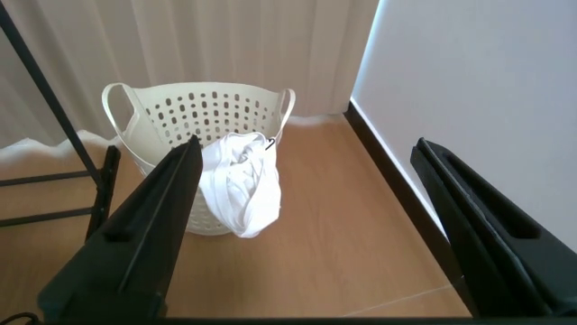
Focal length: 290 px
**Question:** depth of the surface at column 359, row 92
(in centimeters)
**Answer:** 123.9 cm

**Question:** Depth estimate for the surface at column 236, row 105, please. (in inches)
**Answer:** 34.8 in

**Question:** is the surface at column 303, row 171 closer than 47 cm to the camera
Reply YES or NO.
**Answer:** NO

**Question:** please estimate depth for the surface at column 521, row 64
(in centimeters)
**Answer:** 59.1 cm

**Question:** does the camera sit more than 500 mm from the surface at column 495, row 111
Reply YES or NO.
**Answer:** YES

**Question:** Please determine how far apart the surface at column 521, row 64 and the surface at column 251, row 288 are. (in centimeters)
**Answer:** 79.0 cm

